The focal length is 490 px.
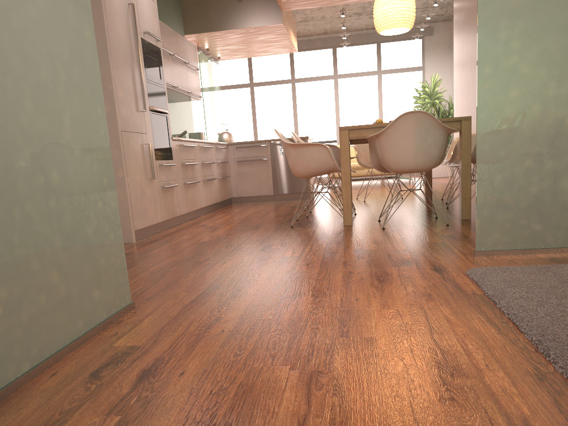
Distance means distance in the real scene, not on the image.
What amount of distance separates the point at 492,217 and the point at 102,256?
1942mm

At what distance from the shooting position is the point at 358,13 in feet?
34.3

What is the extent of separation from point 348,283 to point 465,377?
1.05 meters

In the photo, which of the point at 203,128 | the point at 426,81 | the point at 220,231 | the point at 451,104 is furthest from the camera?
the point at 203,128

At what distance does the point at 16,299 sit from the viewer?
138cm

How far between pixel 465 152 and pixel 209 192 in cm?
336

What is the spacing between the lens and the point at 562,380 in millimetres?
1171

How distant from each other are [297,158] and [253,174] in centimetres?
319

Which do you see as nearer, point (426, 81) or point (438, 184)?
point (438, 184)

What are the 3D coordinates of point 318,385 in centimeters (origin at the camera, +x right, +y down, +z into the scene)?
(9, 44, 123)

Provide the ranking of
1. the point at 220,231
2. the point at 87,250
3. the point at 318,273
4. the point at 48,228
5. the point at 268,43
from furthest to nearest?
1. the point at 268,43
2. the point at 220,231
3. the point at 318,273
4. the point at 87,250
5. the point at 48,228

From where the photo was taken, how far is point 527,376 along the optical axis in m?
1.21

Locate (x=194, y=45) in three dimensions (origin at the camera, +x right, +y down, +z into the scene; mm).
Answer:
(-1267, -2350, 7226)

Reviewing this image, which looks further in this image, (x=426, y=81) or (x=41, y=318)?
(x=426, y=81)

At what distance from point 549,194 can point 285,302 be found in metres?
1.53

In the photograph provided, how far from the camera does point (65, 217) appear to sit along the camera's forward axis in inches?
65.3

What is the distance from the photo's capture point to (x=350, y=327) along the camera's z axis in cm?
165

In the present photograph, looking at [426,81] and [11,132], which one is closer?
[11,132]

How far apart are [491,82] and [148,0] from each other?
138 inches

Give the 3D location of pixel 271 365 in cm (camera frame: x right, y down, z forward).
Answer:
(-3, 44, 138)

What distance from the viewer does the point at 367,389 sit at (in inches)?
46.9

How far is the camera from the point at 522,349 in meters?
1.38

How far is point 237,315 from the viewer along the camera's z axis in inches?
74.3
